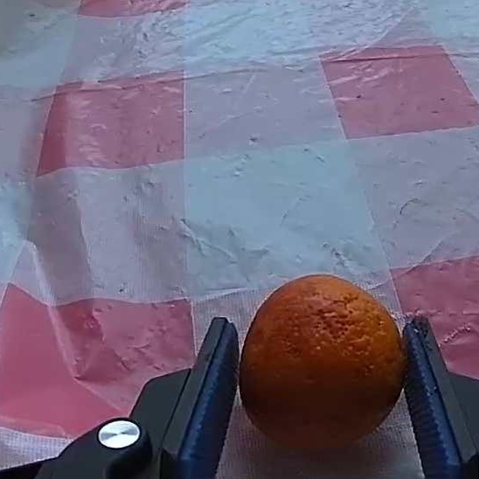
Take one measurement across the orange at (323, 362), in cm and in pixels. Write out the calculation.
True size ~ 3.7 cm
Edge pixels: (304, 448), (342, 279)
Size in pixels = sqrt((342 - 304)**2 + (448 - 279)**2) = 173 px
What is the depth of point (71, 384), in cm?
11.6
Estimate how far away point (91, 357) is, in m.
0.128
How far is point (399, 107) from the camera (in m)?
0.204
